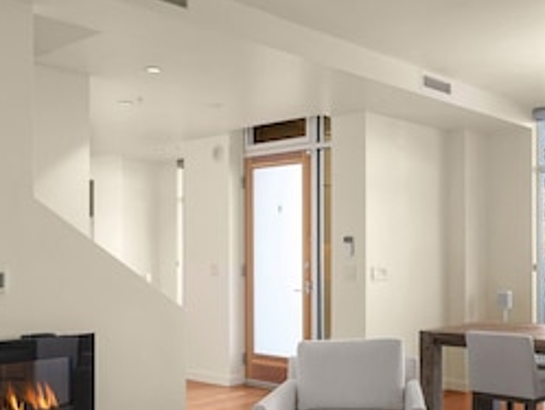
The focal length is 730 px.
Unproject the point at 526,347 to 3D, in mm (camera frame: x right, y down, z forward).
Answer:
(1573, 881, 4311)

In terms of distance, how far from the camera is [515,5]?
4.16 m

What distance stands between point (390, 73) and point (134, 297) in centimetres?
250

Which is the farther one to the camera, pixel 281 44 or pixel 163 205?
pixel 163 205

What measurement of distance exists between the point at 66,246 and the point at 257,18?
66.7 inches

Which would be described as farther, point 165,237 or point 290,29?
point 165,237

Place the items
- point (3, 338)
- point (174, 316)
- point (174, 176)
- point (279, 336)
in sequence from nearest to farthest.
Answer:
point (3, 338) < point (174, 316) < point (279, 336) < point (174, 176)

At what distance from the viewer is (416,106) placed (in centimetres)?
591

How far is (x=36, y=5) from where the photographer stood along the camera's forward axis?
146 inches

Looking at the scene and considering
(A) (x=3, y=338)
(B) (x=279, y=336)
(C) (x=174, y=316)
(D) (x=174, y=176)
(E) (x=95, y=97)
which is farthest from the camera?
(D) (x=174, y=176)

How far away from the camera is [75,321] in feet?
12.3

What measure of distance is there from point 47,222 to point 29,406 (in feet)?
2.90

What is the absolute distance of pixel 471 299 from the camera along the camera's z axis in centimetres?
686

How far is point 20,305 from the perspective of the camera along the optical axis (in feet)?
11.7

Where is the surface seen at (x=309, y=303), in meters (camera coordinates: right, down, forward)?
(0.36, 0.93, 6.76)

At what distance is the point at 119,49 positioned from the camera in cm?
441

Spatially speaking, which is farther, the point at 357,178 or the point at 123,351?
the point at 357,178

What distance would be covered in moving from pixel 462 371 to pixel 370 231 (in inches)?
71.8

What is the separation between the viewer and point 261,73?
4.92m

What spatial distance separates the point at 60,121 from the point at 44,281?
159 cm

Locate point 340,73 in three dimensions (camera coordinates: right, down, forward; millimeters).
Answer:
(467, -870, 4898)

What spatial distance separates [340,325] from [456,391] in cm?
146

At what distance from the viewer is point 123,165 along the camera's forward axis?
27.7 ft
